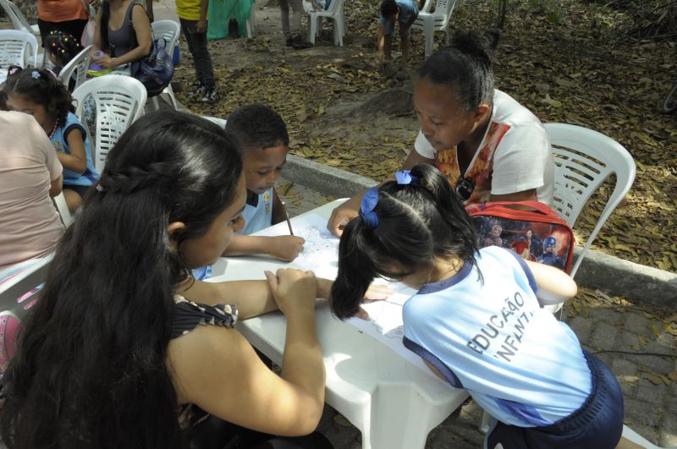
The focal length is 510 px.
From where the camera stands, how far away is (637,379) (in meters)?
2.33

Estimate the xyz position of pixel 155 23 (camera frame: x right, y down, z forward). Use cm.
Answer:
(-202, -222, 562)

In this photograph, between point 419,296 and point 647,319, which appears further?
point 647,319

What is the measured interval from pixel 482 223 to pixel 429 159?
0.70 meters

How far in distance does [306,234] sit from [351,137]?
3056mm

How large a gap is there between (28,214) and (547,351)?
6.57ft

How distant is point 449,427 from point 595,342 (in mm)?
957

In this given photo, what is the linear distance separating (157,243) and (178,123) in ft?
0.94

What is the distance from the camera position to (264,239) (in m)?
1.73

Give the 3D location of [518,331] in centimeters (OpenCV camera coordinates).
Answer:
(44, 26, 125)

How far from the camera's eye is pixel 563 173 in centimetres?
236

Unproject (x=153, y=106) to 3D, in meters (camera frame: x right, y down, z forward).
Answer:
(-1.83, -1.18, 5.05)

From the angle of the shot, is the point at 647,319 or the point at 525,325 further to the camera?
the point at 647,319

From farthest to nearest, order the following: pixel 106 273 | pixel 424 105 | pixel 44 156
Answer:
pixel 44 156 > pixel 424 105 > pixel 106 273

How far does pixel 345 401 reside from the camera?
120 cm

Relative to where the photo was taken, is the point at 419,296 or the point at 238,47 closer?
the point at 419,296

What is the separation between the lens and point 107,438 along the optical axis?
103 cm

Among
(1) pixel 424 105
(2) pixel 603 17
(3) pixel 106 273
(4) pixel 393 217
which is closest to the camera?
(3) pixel 106 273

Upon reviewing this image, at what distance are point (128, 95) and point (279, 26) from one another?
661cm

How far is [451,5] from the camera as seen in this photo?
699 cm

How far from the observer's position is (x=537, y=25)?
25.6 ft

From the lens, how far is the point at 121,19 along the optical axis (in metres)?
4.41

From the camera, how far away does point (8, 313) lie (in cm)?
157
